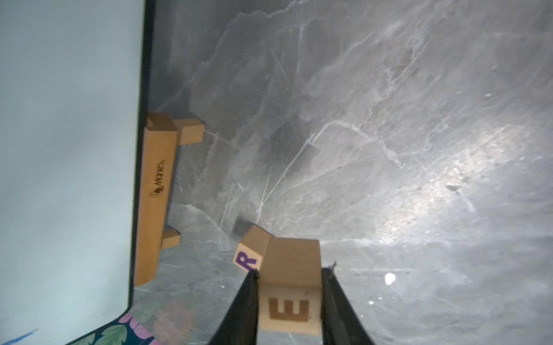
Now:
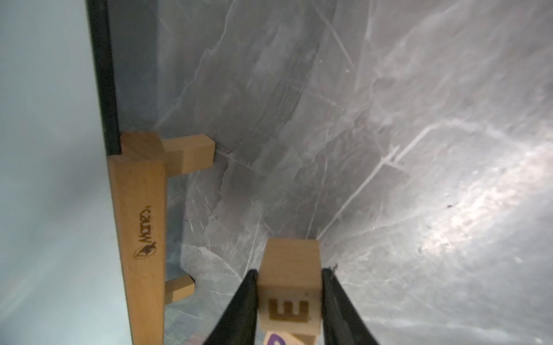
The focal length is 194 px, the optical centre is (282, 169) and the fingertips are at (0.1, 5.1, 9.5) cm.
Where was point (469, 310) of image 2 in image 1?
[351, 228]
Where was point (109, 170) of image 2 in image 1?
[141, 134]
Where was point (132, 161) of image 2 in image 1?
[158, 130]
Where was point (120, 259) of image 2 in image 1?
[134, 199]
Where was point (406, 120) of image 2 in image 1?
[317, 119]
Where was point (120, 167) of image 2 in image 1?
[151, 133]
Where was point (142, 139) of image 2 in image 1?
[161, 118]
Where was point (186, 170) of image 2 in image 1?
[182, 143]
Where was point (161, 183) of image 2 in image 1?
[173, 146]
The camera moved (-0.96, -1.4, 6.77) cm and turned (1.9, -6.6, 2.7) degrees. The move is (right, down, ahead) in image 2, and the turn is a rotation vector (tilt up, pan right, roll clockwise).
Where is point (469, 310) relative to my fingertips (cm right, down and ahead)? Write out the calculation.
In image 1: (351, 228)
Lens distortion: small
Corrected for the turn = (351, 228) rotated by (-1.9, 6.6, -2.7) degrees = (381, 234)
Shift in x = 381 - 469 = -88 px
Pixels from centre = 381 - 282 = 99 px
Depth = (focal length * move right - pixels from centre * move ahead) / shift = (194 * (-0.96) - 99 * 6.77) / (-88) = (-186.24 - 670.23) / (-88) = -856.47 / (-88) = 9.7 cm
Right of the camera ≈ 9.4 cm
Down from the camera ≈ 6.7 cm
From the fingertips = (right, down, depth) - fingertips = (9.4, 6.7, 9.7) - (0.1, 5.1, 9.5) = (9.3, 1.6, 0.2) cm
Between the fingers? no
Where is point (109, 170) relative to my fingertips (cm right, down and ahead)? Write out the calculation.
In image 1: (141, 134)
Lens distortion: small
Corrected for the turn = (141, 134) rotated by (-1.9, 6.6, -2.7) degrees = (172, 149)
Shift in x = 172 - 109 = 63 px
Pixels from centre = 172 - 282 = -110 px
Depth = (focal length * move right - pixels from centre * move ahead) / shift = (194 * (-0.96) - (-110) * 6.77) / 63 = (-186.24 - (-744.7)) / 63 = 558.46 / 63 = 8.9 cm
Right of the camera = (x - centre x) * depth / focal length = (109 - 282) * 8.9 / 194 = -7.9 cm
Down from the camera = (y - centre y) * depth / focal length = (170 - 169) * 8.9 / 194 = 0.0 cm
From the fingertips = (right, down, depth) - fingertips = (-7.9, 0.0, 8.9) - (0.1, 5.1, 9.5) = (-8.0, -5.1, -0.6) cm
Between the fingers? no
